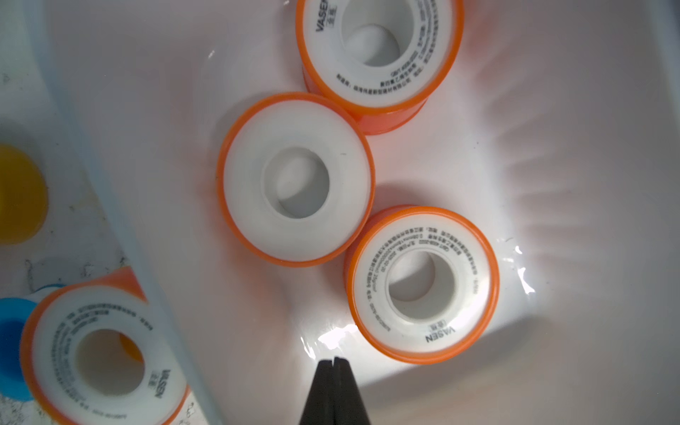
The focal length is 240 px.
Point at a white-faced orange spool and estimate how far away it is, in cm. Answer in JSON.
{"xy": [90, 384], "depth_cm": 10.2}
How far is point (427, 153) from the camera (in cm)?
12.6
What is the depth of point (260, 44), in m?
0.122
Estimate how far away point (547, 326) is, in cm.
13.0
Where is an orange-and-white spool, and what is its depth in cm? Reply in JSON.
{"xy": [379, 49], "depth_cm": 11.9}
